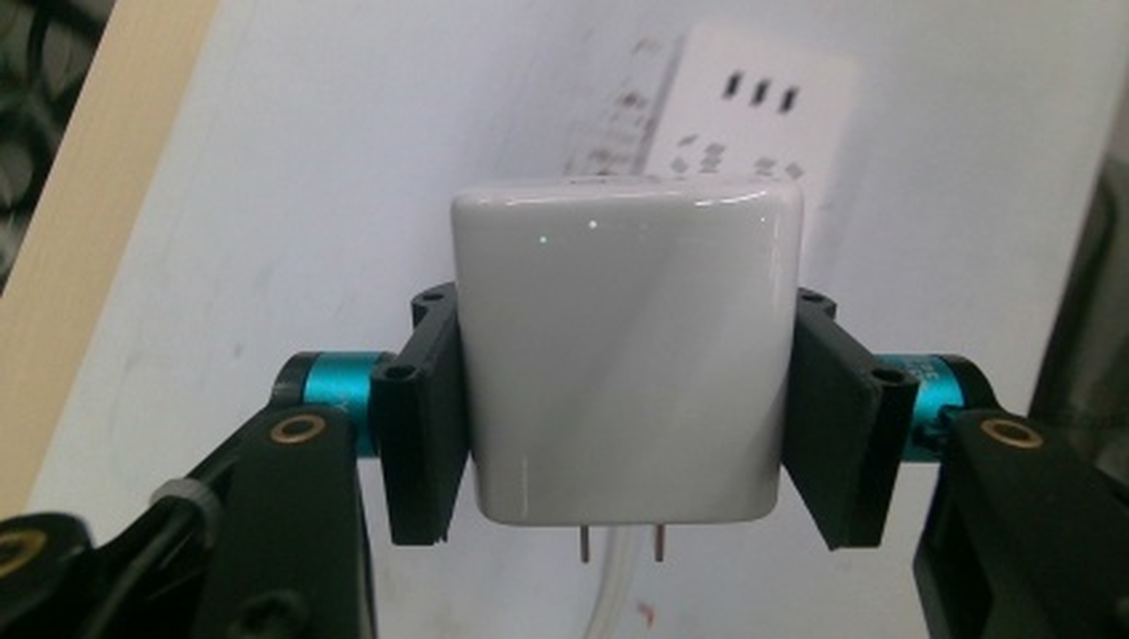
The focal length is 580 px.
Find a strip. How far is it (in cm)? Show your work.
Location: (744, 113)
Opposite edges: (665, 104), (833, 154)
Size in pixels = sqrt((833 - 665)^2 + (154 - 104)^2) = 175 px
Real size: about 8.5 cm
Distance = focal length * real size / size in pixels = 580 * 8.5 / 175 = 28.2 cm
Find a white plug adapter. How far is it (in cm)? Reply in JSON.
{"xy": [627, 352], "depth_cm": 9.0}
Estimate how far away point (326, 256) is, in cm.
33.2
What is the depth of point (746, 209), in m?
0.083
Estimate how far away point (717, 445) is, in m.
0.094
